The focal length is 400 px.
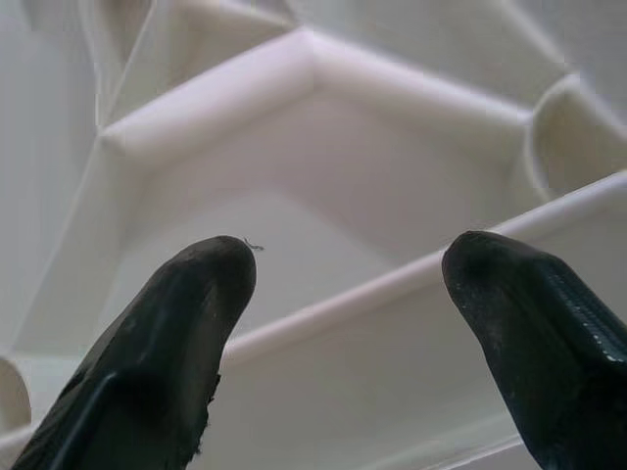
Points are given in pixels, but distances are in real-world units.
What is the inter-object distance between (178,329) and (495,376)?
0.198 ft

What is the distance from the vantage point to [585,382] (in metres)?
0.06

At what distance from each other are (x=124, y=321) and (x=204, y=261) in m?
0.02

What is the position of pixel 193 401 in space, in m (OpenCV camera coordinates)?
(-0.021, 0.028, 0.066)

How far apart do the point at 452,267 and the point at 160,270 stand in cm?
6.4

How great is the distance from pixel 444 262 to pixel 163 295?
6.4 centimetres

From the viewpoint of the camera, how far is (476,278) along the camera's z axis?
8.5cm

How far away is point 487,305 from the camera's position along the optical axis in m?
0.08

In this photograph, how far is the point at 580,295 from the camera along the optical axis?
0.06m

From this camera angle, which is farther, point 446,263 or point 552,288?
point 446,263

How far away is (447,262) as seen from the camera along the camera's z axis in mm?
95

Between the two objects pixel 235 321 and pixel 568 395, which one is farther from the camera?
pixel 235 321

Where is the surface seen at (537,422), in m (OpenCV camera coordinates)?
(0.036, 0.032, 0.066)

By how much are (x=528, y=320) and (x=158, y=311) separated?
61mm

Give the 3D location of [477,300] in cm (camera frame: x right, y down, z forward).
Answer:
(3.4, 1.4, 8.5)

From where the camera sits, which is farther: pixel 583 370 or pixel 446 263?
pixel 446 263

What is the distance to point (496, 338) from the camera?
3.04 inches

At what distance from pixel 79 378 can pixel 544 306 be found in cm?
7.2

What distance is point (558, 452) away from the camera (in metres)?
0.06

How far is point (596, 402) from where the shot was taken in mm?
56

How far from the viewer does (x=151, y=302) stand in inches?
2.55
